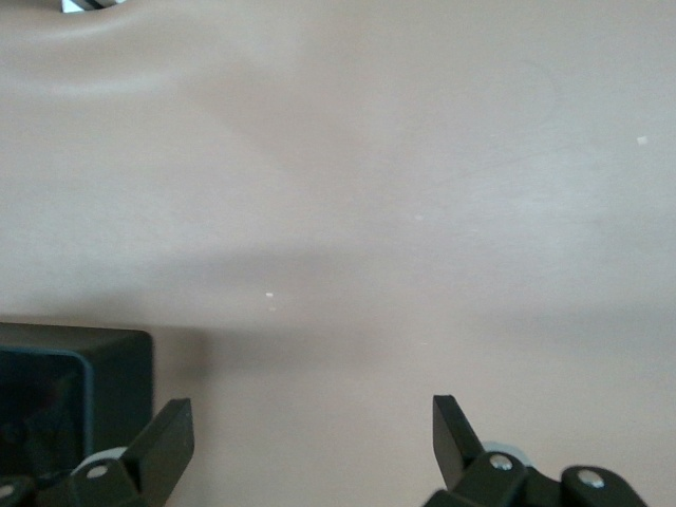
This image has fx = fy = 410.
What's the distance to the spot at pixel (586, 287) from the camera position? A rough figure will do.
35 cm
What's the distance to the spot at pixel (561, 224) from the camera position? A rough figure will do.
35 cm
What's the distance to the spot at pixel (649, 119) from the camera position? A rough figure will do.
34 cm
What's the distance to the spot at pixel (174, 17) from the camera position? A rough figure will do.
38 cm
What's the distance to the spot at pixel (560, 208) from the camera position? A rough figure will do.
35 cm
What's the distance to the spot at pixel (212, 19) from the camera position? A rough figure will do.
38 cm
